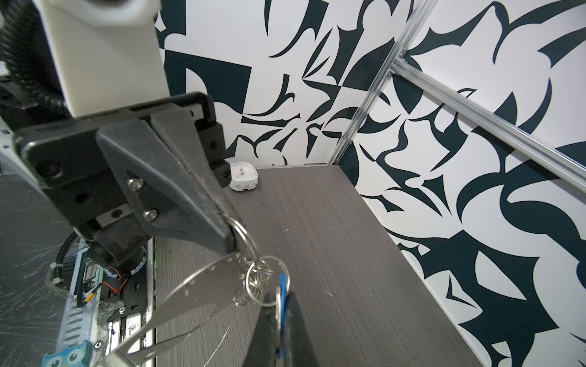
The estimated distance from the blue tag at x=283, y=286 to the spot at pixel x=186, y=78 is 573 millimetres.
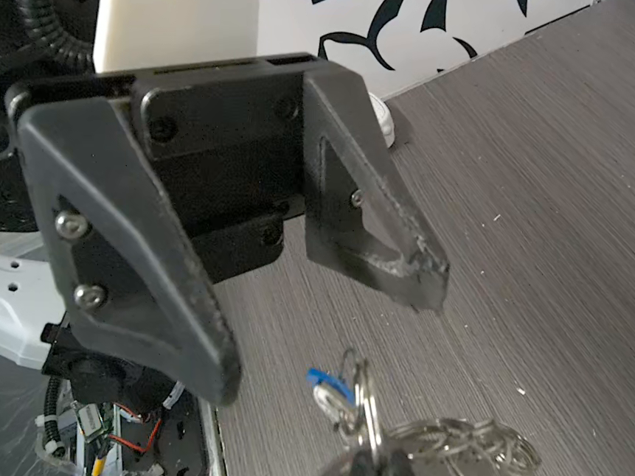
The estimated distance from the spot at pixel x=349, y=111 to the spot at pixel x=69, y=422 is 484 millimetres.
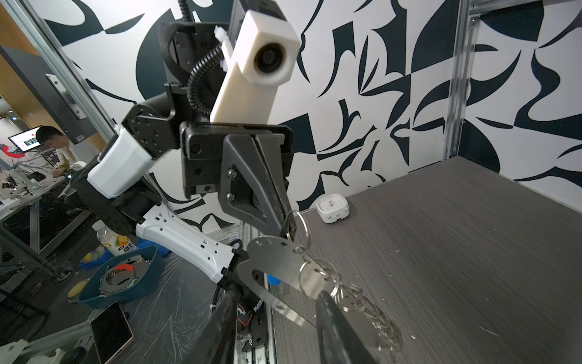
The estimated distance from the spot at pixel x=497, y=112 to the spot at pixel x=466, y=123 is 95 millimetres.
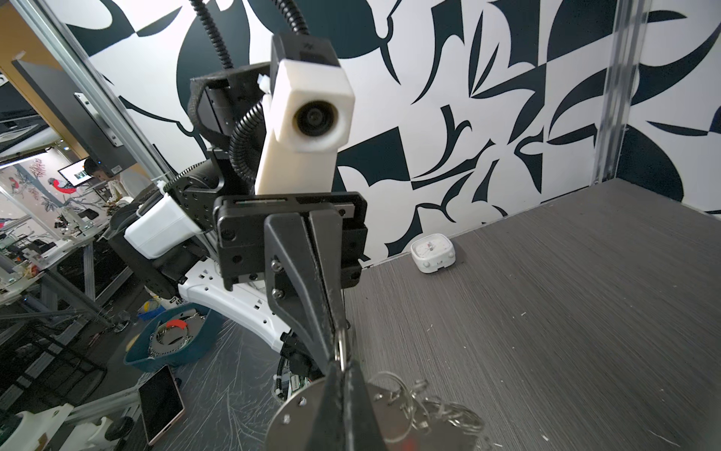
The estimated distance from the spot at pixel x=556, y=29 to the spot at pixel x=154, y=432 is 1122 millimetres.
